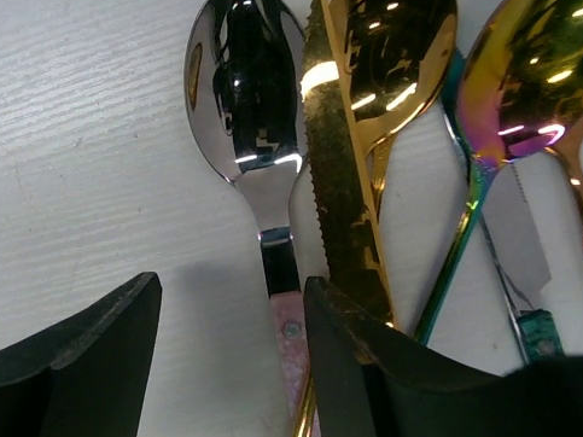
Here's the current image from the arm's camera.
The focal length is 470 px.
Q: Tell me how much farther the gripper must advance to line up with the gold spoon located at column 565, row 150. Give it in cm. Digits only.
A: 3.7
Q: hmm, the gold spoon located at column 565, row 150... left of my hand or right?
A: right
